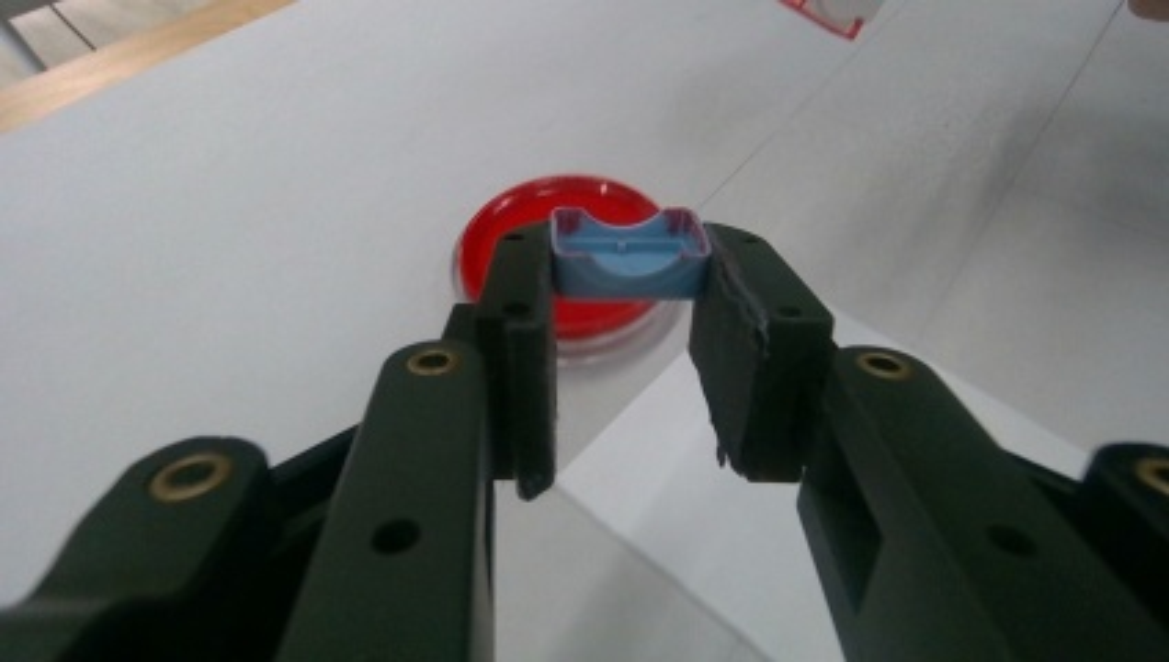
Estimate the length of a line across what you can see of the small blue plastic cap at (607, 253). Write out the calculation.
Real size ≈ 2.8 cm
Edges: (552, 253), (709, 253)
Size in pixels = 709 - 552 = 157 px
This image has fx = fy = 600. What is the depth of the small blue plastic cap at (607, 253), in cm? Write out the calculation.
Distance from the camera = focal length × real size / size in pixels = 600 × 2.8 / 157 = 10.7 cm
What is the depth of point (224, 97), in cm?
29.9
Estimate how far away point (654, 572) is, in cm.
15.2
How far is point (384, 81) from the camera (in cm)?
30.1
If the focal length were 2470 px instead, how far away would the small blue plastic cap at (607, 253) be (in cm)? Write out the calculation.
Distance from the camera = focal length × real size / size in pixels = 2470 × 2.8 / 157 = 44.1 cm
